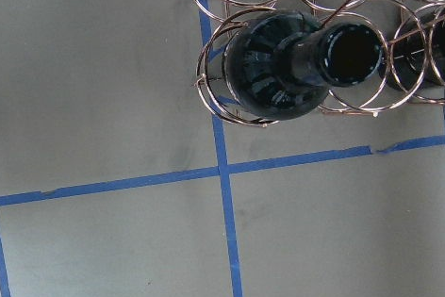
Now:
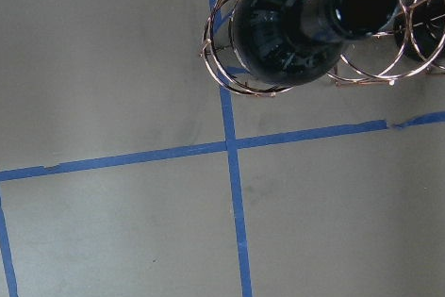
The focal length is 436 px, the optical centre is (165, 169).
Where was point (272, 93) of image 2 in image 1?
[264, 125]
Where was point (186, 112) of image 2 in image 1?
[180, 139]
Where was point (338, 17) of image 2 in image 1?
[326, 64]
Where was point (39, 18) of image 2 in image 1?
[37, 48]
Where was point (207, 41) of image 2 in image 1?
[202, 75]
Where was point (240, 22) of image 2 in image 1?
[234, 59]
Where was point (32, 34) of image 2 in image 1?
[31, 64]
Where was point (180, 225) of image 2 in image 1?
[174, 248]
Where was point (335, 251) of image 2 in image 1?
[324, 272]
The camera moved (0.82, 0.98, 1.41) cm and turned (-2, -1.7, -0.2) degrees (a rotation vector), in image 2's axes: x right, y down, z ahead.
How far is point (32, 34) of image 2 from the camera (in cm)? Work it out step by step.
In image 1: (31, 64)
Lens distortion: small
Without the rotation = (31, 64) rotated by (2, 1.7, 0.2) degrees = (44, 48)
Disparity in y = 48 - 34 = 14 px
Pixels from centre = 48 - 169 = -121 px
Depth = (focal length * move down - pixels from centre * move ahead) / disparity = (436 * 0.98 - (-121) * 1.41) / 14 = (427.28 - (-170.61)) / 14 = 597.89 / 14 = 42.7 cm
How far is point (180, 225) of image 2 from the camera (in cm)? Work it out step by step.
In image 1: (174, 248)
Lens distortion: small
Without the rotation = (174, 248) rotated by (2, 1.7, 0.2) degrees = (187, 232)
Disparity in x = 187 - 180 = 7 px, too small to triangulate
Estimated depth: about 44.8 cm
